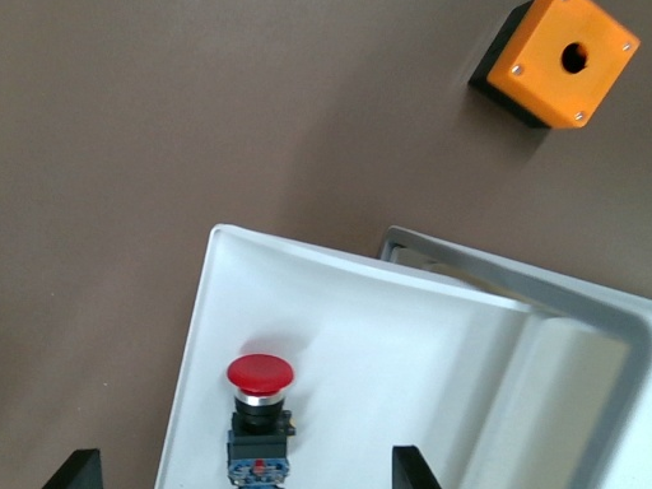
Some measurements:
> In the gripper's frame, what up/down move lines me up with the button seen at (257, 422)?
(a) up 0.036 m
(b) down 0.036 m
(b) down 0.036 m
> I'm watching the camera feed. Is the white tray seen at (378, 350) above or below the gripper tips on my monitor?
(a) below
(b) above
(b) above
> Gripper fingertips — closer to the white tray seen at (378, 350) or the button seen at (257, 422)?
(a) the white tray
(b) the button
(b) the button
